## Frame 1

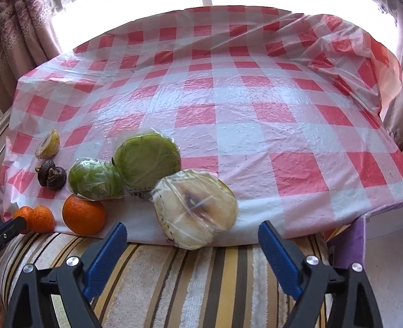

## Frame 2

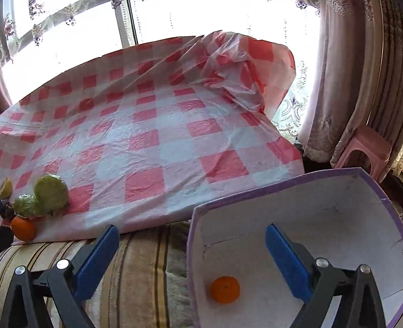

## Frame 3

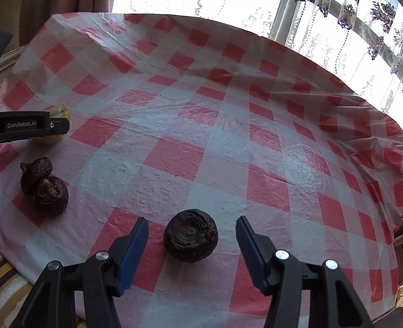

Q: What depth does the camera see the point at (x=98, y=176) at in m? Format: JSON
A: {"value_m": 0.157}
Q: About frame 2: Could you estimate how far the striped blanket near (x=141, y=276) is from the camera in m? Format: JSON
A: {"value_m": 0.148}
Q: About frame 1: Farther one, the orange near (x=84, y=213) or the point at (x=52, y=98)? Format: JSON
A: {"value": "point at (x=52, y=98)"}
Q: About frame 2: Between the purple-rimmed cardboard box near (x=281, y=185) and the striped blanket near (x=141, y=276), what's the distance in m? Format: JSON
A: {"value_m": 0.197}
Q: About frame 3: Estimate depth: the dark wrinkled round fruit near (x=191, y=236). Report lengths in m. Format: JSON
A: {"value_m": 0.114}
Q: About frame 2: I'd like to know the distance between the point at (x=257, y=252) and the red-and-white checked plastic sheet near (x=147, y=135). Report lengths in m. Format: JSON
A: {"value_m": 0.287}
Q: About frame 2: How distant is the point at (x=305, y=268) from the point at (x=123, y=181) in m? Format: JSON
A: {"value_m": 0.247}
